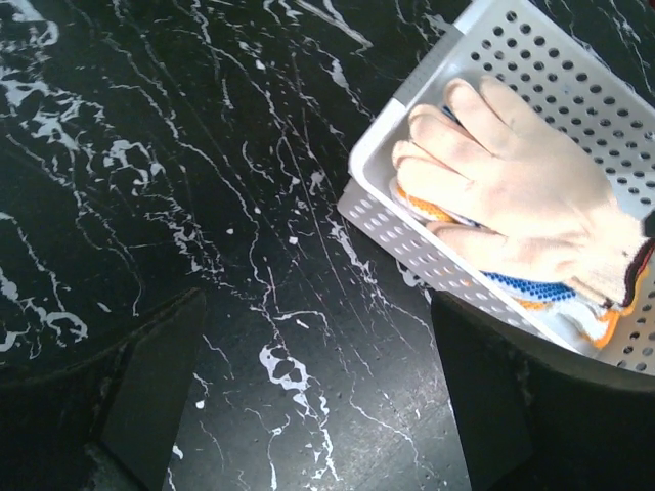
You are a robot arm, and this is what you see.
### Depth reading at point (619, 316)?
356 mm

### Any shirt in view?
no

### Find the distance between the cream glove at (522, 195) and point (350, 268).
143 mm

### Locate the basket and estimate the distance from the camera (mm).
(553, 61), 320 mm

